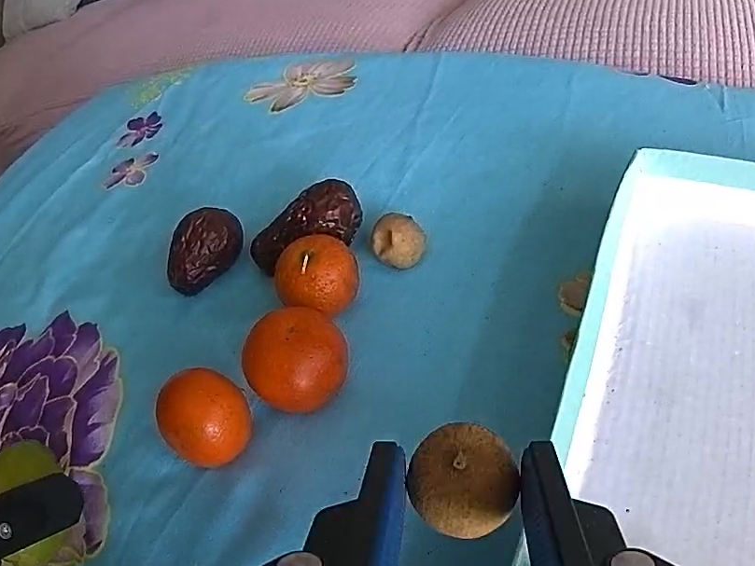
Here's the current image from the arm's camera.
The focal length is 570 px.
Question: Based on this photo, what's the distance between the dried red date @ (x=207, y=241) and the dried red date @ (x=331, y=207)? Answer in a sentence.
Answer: Measured in 3D, the distance from the dried red date @ (x=207, y=241) to the dried red date @ (x=331, y=207) is 6.4 cm.

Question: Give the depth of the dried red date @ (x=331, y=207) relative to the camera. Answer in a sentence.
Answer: The z-distance from the camera to the dried red date @ (x=331, y=207) is 24.6 cm.

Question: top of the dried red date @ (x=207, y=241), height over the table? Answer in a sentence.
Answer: Measured up from the table, the highest point of the dried red date @ (x=207, y=241) is at 2.2 cm.

